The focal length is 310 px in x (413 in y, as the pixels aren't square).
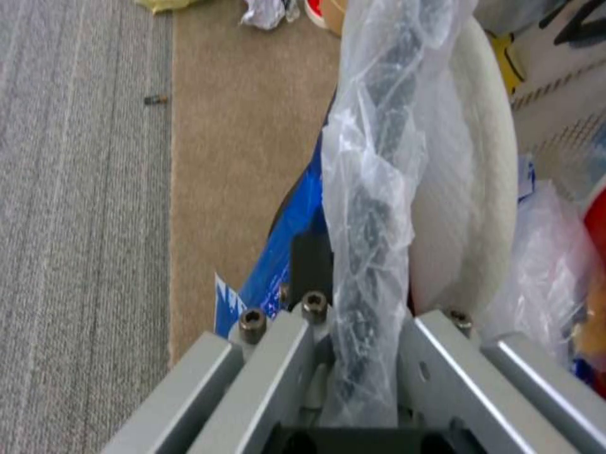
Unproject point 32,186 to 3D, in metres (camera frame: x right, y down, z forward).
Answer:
(-0.419, -0.049, 0.473)

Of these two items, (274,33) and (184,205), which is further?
(274,33)

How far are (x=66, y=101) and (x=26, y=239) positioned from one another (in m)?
0.204

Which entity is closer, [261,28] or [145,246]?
[145,246]

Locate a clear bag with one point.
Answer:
[372, 209]

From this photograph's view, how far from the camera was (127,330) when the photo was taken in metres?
0.421

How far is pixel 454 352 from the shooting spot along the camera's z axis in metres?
0.077

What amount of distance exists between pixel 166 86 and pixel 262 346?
0.597 metres

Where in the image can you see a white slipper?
(467, 209)

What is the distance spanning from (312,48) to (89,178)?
0.464 metres

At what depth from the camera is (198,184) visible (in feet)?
1.679

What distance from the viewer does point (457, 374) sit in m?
0.072

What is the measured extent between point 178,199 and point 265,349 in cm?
46.1

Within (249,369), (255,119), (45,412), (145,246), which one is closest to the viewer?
(249,369)

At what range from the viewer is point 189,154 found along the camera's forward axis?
0.529 meters

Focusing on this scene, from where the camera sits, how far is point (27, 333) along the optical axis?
40.3cm

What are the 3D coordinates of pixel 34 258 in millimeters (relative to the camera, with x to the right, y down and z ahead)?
(-383, 33, 436)

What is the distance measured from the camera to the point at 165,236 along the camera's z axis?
0.476 meters

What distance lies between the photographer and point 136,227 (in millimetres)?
474
